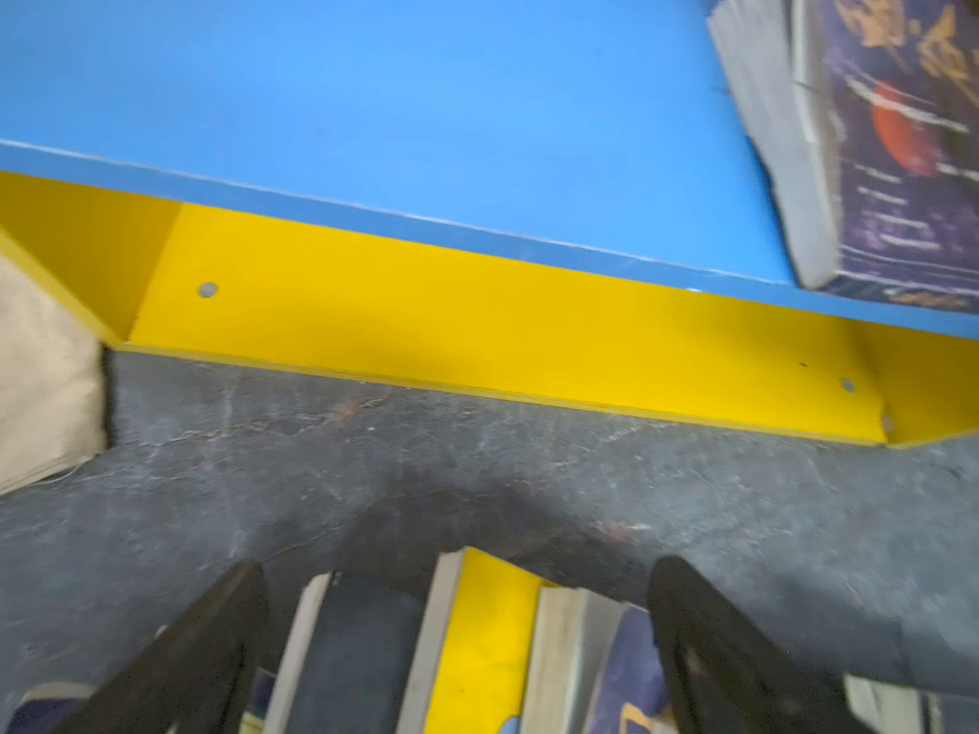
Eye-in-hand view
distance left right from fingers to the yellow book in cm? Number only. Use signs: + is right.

0.9

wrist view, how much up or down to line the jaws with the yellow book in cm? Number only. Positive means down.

8.7

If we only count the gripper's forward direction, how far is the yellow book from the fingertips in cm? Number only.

3.4

